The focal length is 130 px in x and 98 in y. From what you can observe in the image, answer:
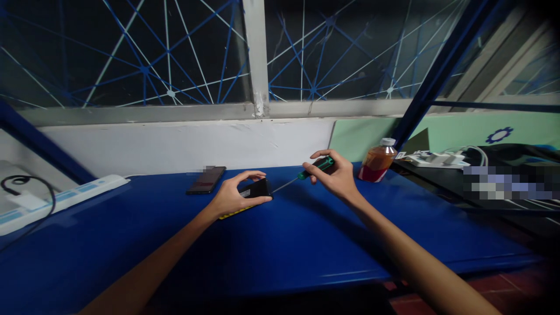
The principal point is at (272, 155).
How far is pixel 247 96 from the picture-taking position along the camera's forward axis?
1.494ft

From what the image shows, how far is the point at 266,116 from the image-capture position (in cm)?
48.6

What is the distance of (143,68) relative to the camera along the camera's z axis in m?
0.380

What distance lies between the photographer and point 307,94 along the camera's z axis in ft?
1.643

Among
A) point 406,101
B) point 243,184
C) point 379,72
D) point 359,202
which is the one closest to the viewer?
point 359,202

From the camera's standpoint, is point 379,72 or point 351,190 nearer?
point 351,190

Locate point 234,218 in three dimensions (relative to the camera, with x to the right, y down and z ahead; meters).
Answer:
(-0.087, 0.190, 0.305)

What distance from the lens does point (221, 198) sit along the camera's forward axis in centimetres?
24.7

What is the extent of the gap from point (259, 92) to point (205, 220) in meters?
0.468

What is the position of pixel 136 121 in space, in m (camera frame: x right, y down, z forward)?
(-0.470, -0.150, 0.465)

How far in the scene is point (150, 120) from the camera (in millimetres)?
466

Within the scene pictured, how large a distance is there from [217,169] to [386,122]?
654 mm

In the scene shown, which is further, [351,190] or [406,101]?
[406,101]

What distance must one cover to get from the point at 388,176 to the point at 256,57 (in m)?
0.783

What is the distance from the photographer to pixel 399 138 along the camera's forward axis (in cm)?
49.2

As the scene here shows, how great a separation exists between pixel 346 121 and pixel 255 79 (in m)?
0.341

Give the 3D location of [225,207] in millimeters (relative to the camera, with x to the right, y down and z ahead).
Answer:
(-83, 124, 238)

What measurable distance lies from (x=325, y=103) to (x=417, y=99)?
25.6 cm

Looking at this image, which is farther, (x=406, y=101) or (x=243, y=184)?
(x=406, y=101)

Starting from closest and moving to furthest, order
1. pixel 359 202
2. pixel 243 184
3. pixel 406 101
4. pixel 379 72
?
pixel 359 202 < pixel 243 184 < pixel 379 72 < pixel 406 101

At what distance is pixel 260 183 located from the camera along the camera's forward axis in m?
0.332

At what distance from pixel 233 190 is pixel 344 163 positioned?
0.699ft

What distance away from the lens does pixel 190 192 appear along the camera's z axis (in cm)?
39.4
